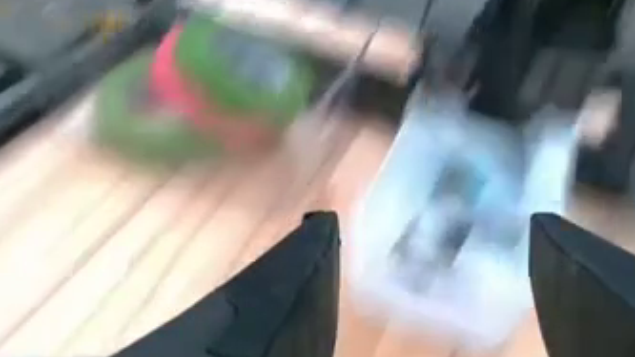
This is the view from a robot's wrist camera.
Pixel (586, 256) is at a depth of 8 centimeters.
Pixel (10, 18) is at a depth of 224 centimeters.
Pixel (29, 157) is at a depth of 53 centimeters.
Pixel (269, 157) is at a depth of 56 centimeters.
